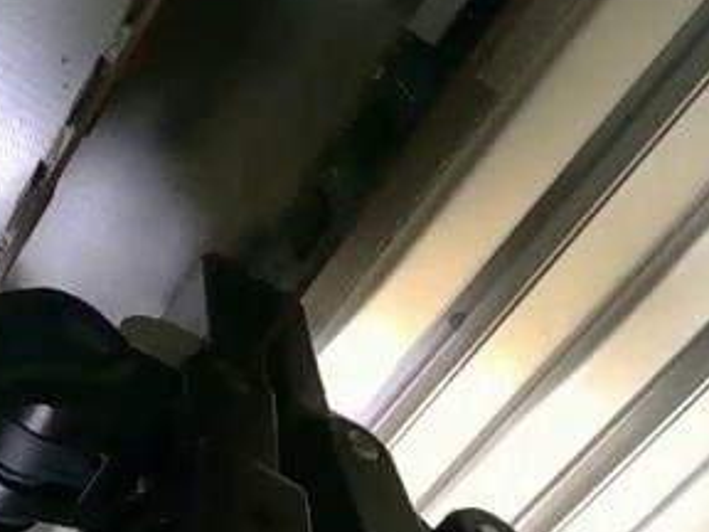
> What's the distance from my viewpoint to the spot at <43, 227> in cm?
around 15.0 cm
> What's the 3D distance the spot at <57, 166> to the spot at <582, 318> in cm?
around 9.3 cm
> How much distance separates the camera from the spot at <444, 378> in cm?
around 17.8 cm
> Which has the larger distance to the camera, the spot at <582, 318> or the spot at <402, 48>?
the spot at <582, 318>
